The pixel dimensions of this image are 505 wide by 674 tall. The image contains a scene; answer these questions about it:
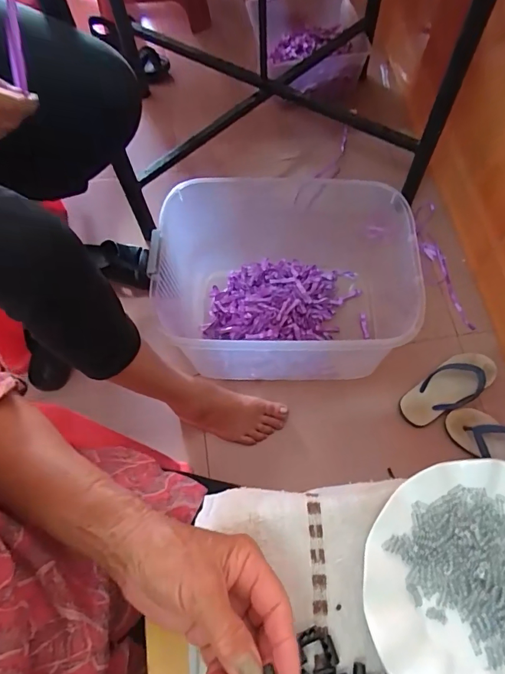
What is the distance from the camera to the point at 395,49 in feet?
4.545

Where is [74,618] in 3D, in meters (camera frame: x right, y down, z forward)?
(-0.127, 0.207, 0.306)

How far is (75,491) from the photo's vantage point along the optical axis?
11.99 inches

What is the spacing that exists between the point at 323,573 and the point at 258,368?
56.7 centimetres

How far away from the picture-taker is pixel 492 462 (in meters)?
0.318

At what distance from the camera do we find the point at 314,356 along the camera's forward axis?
83.4 cm

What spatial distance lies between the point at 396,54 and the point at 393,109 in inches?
7.05

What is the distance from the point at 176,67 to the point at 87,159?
0.843 metres

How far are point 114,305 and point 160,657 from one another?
1.432 ft

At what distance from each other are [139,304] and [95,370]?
1.327ft

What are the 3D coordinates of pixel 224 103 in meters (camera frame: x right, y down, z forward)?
(-0.062, -0.623, 1.183)

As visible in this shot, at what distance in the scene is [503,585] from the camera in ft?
0.949

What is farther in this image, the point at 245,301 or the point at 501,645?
the point at 245,301

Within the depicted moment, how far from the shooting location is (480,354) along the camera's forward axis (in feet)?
2.880

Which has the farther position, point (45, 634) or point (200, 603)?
point (45, 634)

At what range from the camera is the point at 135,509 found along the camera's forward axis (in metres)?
0.297

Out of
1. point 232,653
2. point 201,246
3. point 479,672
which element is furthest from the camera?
point 201,246

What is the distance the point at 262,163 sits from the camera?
126.6cm

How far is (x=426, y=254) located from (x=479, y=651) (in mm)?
886

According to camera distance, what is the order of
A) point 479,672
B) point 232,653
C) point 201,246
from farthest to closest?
point 201,246, point 479,672, point 232,653

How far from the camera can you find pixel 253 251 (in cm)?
98.4

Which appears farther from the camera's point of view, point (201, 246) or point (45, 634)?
point (201, 246)

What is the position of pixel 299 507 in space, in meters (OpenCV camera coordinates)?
(0.042, 0.143, 0.338)
